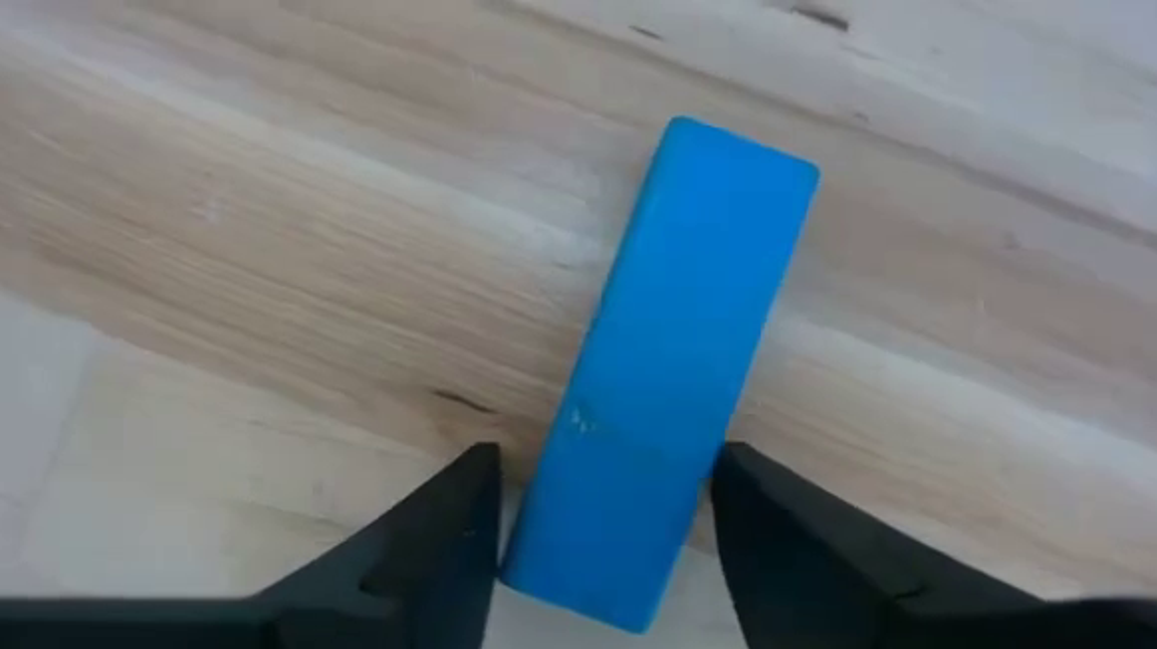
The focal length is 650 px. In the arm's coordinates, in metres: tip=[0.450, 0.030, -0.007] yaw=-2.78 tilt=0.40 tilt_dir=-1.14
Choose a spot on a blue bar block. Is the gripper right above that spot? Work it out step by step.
Blue bar block: pixel (660, 373)
Going straight down, the gripper lands at: (609, 474)
Gap right in the image ≈ 0.005 m
Gap up in the image ≈ 0.017 m
Image right, in the arm's axes = (cos(yaw), sin(yaw)) = (cos(-2.78), sin(-2.78)) = (-0.935, -0.354)
Image up, in the arm's axes = (-sin(yaw), cos(yaw)) = (0.354, -0.935)
Move = gap right · image right + gap up · image up = 0.005 · (-0.935, -0.354) + 0.017 · (0.354, -0.935) = (0.001, -0.018) m
Target = tip + move = (0.450, 0.030) + (0.001, -0.018) = (0.451, 0.012) m
Distance to move = √(0.001² + (-0.018)²) = 0.018 m
Lined up (within 0.02 m)? 0.018 < 0.02, so yes
